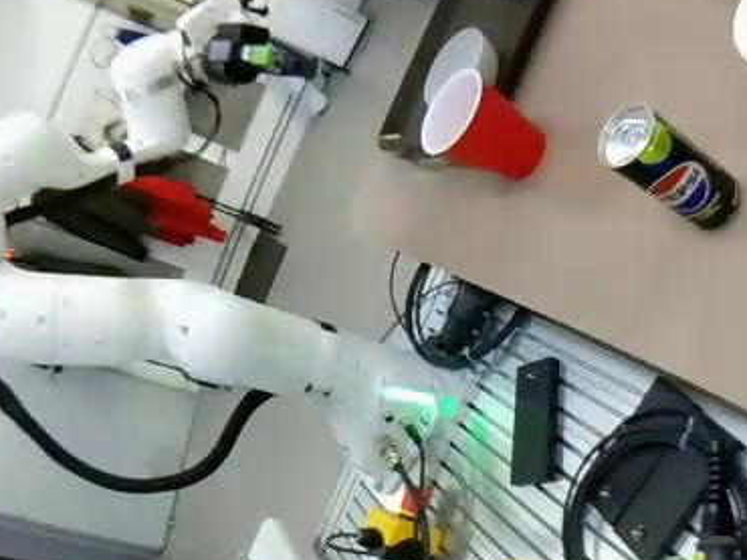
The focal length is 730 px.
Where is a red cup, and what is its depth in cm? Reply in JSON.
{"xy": [471, 126], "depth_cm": 72.1}
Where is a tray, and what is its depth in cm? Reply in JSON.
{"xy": [511, 21], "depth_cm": 93.7}
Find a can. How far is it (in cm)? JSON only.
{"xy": [643, 146], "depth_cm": 46.6}
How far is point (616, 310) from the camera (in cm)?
62.0
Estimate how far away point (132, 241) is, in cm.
425.1
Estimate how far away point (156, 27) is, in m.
3.90
